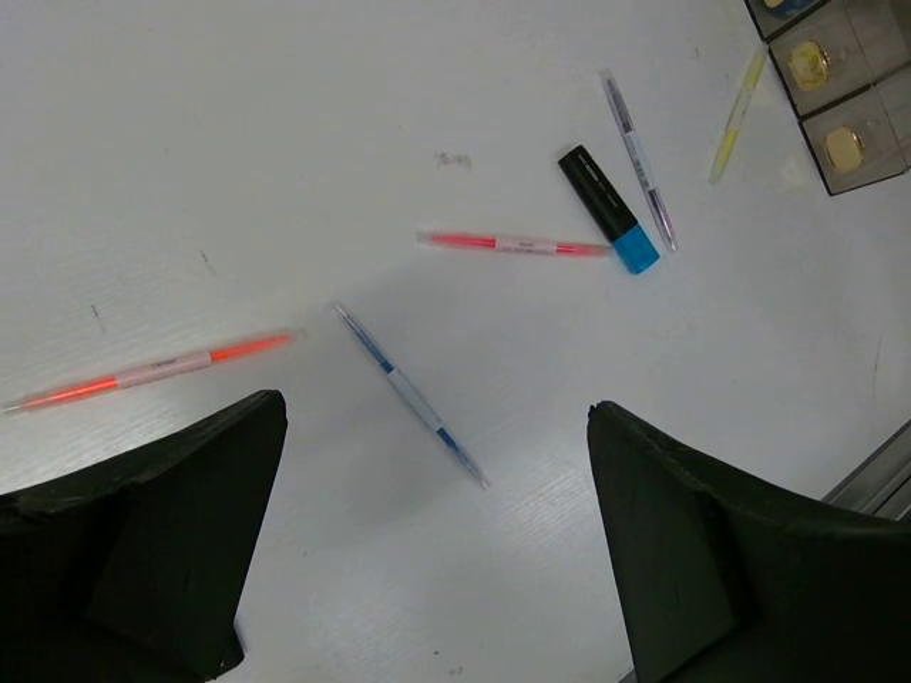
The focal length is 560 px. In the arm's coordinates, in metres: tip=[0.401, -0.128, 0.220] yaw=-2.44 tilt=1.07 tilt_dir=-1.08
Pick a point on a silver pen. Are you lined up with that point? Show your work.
Silver pen: at (631, 138)
Going straight down, the gripper lands at: (325, 419)
Offset right in the image ≈ 0.225 m
Offset up in the image ≈ 0.223 m
Image right, in the arm's axes = (cos(yaw), sin(yaw)) = (cos(-2.44), sin(-2.44)) = (-0.764, -0.645)
Image up, in the arm's axes = (-sin(yaw), cos(yaw)) = (0.645, -0.764)
Move = offset right × image right + offset up × image up = 0.225 × (-0.764, -0.645) + 0.223 × (0.645, -0.764) = (-0.028, -0.315) m
New position = tip + move = (0.401, -0.128) + (-0.028, -0.315) = (0.373, -0.443) m
Distance to move = √((-0.028)² + (-0.315)²) = 0.316 m
Lined up (within 0.02 m)? 0.316 ≥ 0.02, so no
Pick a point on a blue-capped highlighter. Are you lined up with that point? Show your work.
Blue-capped highlighter: at (612, 214)
Going straight down, the gripper lands at: (325, 419)
Offset right in the image ≈ 0.199 m
Offset up in the image ≈ 0.154 m
Image right, in the arm's axes = (cos(yaw), sin(yaw)) = (cos(-2.44), sin(-2.44)) = (-0.764, -0.645)
Image up, in the arm's axes = (-sin(yaw), cos(yaw)) = (0.645, -0.764)
Move = offset right × image right + offset up × image up = 0.199 × (-0.764, -0.645) + 0.154 × (0.645, -0.764) = (-0.053, -0.246) m
New position = tip + move = (0.401, -0.128) + (-0.053, -0.246) = (0.348, -0.374) m
Distance to move = √((-0.053)² + (-0.246)²) = 0.252 m
Lined up (within 0.02 m)? 0.252 ≥ 0.02, so no
